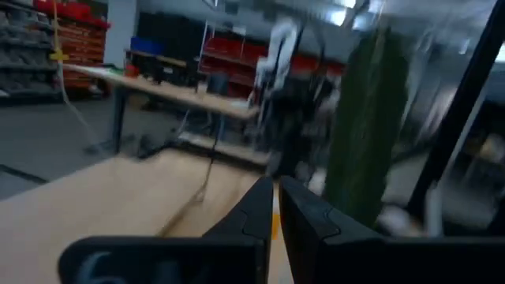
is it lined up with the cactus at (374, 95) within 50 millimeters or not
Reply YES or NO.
NO.
